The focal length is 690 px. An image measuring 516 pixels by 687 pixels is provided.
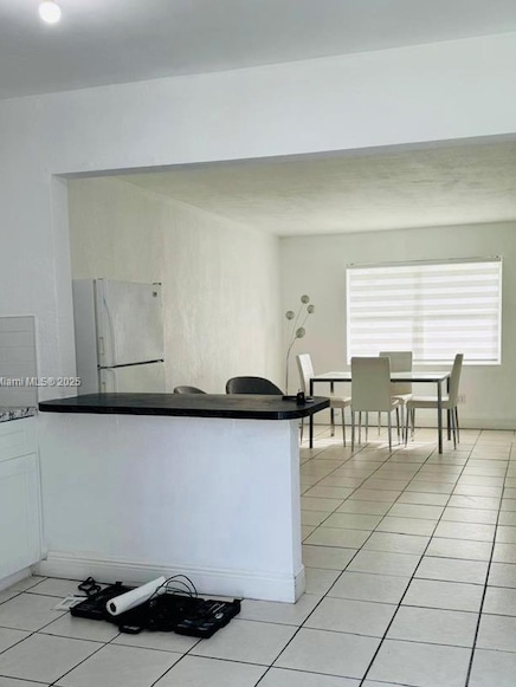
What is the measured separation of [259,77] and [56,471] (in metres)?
2.09

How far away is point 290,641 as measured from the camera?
8.60 ft

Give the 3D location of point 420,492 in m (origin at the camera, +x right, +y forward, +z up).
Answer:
(1.17, 4.87, -1.07)

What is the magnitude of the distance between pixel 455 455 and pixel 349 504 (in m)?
2.04

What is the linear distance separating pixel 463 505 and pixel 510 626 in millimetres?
1843

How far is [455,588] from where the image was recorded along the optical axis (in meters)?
3.09

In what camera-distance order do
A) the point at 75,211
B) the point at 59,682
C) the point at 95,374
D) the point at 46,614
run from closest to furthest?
1. the point at 59,682
2. the point at 46,614
3. the point at 95,374
4. the point at 75,211

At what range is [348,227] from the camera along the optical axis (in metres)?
7.84

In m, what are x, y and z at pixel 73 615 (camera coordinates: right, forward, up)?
(-0.78, 2.95, -1.16)

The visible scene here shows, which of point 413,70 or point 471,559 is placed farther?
point 471,559

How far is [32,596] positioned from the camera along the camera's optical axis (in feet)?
10.6

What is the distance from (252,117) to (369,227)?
5.02 meters

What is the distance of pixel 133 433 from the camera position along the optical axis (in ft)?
10.9

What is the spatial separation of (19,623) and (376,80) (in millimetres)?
2689

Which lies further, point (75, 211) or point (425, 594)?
point (75, 211)

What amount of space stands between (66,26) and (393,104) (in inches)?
49.9

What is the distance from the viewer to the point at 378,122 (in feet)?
9.32

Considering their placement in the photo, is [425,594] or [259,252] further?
[259,252]

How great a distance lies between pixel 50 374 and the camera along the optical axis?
3507 mm

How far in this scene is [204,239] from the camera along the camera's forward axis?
6.46m

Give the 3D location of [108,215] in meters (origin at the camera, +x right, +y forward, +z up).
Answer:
(-1.02, 4.87, 0.87)

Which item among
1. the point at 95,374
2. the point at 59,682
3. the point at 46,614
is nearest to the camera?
the point at 59,682

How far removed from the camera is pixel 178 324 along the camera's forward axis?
5.86m
